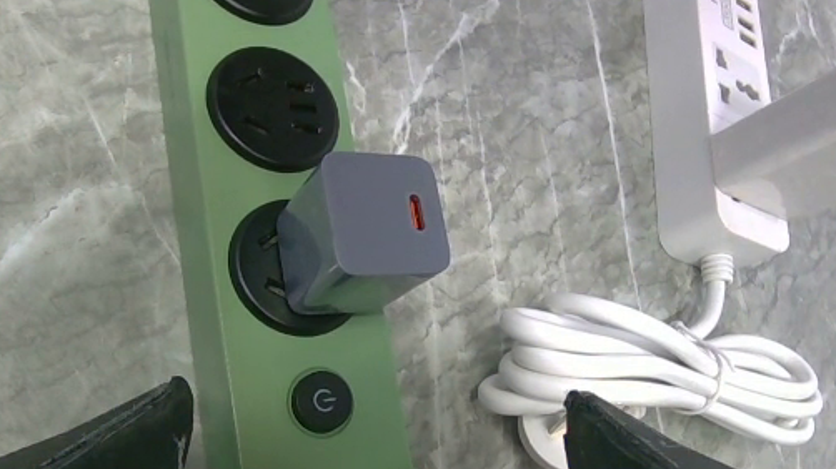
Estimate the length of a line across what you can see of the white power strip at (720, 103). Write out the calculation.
Physical size: about 5.8 cm
Edge pixels: (651, 113), (770, 97)
Size in the image = sqrt((770 - 651)^2 + (113 - 97)^2) = 120 px
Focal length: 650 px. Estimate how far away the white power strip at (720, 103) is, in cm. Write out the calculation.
Distance = focal length * physical size / size in the image = 650 * 5.8 / 120 = 31.4 cm
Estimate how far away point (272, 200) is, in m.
0.169
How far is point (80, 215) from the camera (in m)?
0.173
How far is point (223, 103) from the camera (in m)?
0.167
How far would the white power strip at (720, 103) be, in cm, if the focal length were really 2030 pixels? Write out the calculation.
Distance = focal length * physical size / size in the image = 2030 * 5.8 / 120 = 98.1 cm
